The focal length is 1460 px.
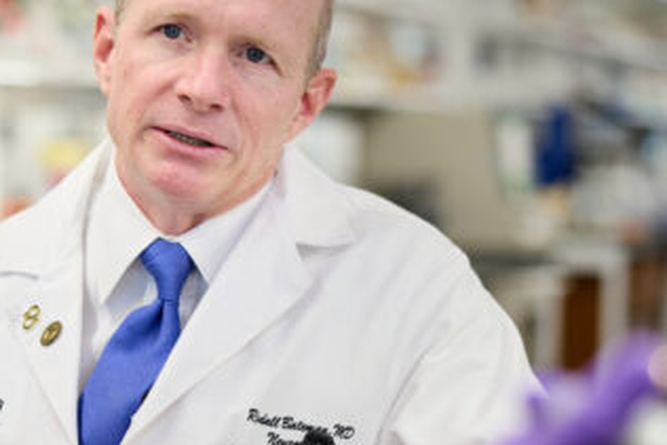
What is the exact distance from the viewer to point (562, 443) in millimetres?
732

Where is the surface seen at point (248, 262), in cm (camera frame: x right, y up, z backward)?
(-10, -5, -171)

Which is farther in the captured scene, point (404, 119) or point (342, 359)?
point (404, 119)

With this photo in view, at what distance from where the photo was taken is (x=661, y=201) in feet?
31.2

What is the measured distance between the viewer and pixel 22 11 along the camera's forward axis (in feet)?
14.0

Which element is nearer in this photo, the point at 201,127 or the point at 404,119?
the point at 201,127

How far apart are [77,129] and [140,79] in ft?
10.1

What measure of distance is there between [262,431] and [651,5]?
29.7 feet

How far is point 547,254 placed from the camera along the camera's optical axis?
6054 mm

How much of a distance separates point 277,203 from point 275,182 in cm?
4

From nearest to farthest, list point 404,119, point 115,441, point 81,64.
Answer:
1. point 115,441
2. point 81,64
3. point 404,119

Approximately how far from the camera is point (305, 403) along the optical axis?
5.38ft

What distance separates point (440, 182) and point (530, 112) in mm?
1596

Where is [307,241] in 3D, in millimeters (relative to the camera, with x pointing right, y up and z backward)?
(-32, -23, -1752)

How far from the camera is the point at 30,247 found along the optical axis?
177 cm

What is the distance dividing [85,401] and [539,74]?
6.89 metres

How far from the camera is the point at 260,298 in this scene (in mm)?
1687

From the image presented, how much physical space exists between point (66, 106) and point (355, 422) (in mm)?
3324

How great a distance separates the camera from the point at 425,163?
6469 millimetres

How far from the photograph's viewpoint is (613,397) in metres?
0.72

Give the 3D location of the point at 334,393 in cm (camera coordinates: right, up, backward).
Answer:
(0, -19, -165)

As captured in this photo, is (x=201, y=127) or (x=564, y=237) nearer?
(x=201, y=127)

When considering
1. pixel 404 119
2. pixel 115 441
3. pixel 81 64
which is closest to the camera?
pixel 115 441
